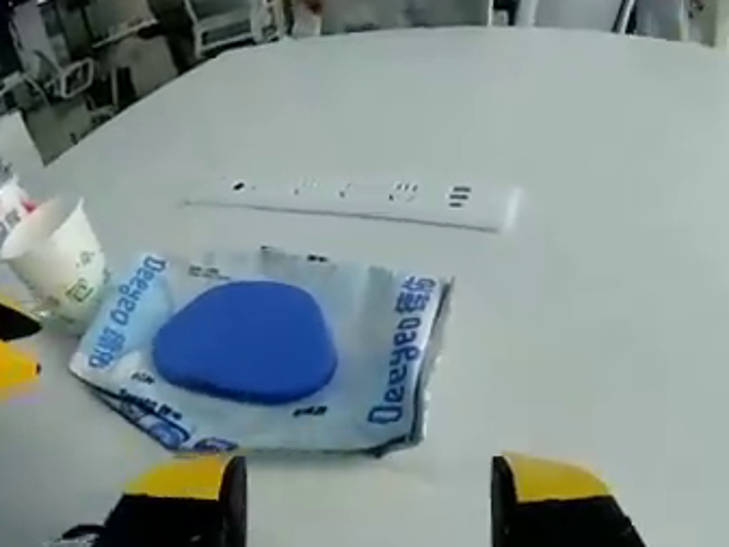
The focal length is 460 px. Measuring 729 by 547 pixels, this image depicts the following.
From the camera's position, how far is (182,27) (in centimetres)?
280.6

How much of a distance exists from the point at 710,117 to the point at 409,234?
1.253 ft

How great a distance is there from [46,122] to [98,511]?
466.2 cm

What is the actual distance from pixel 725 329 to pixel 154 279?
0.358 meters

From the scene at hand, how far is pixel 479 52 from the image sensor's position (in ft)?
2.039

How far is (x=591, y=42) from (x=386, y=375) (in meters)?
0.684

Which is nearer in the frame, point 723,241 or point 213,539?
point 213,539

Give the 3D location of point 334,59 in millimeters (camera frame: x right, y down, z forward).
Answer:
(-51, -362, 717)

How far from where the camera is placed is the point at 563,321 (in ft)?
0.759

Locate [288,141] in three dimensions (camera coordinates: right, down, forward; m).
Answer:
(-0.081, -0.141, 0.473)

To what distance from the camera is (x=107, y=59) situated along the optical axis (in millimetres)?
3449

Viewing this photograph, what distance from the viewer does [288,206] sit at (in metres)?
0.369

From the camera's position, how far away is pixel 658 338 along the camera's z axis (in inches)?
8.17

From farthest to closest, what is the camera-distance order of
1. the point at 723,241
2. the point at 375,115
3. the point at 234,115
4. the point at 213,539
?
the point at 234,115 > the point at 375,115 > the point at 723,241 > the point at 213,539

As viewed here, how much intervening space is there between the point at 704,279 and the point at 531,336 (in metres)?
0.125

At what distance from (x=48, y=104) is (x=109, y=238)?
4500mm

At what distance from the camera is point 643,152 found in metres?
0.341

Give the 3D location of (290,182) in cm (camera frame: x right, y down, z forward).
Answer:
(-6.5, -8.0, 39.8)

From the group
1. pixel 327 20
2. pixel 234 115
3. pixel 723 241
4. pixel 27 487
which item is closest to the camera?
pixel 27 487

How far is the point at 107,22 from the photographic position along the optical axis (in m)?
3.711

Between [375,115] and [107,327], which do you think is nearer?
[107,327]

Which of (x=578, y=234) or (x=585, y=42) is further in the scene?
(x=585, y=42)

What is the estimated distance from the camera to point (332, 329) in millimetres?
243
